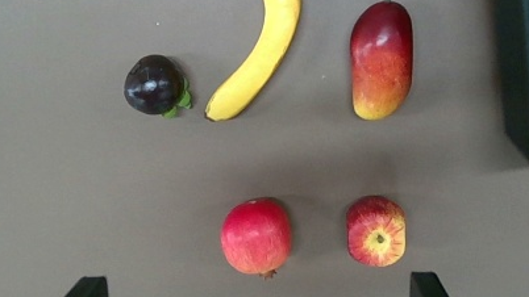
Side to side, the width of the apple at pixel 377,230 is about 6 cm.
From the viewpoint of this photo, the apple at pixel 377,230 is 53 cm away.
